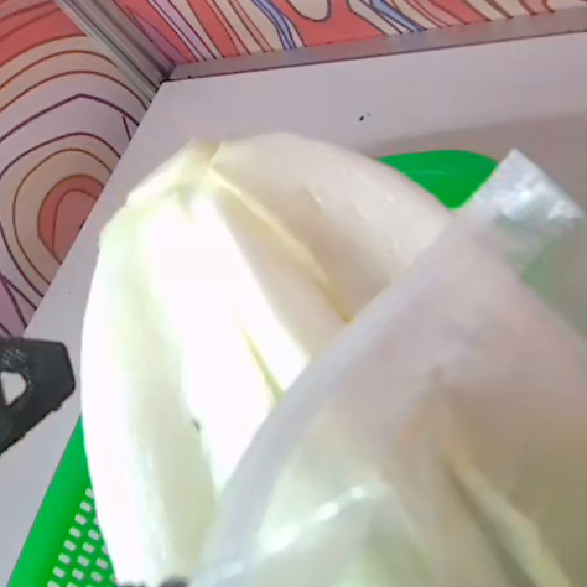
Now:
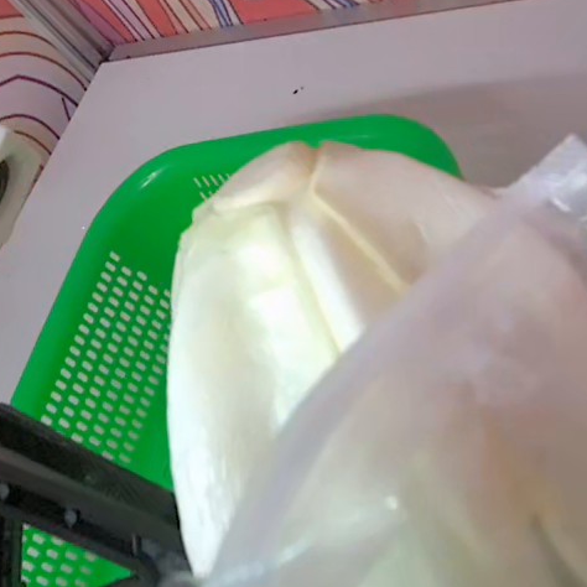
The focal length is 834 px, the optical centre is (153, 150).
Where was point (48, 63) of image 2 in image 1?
[110, 82]
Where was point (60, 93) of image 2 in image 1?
[121, 111]
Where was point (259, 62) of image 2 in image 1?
[323, 86]
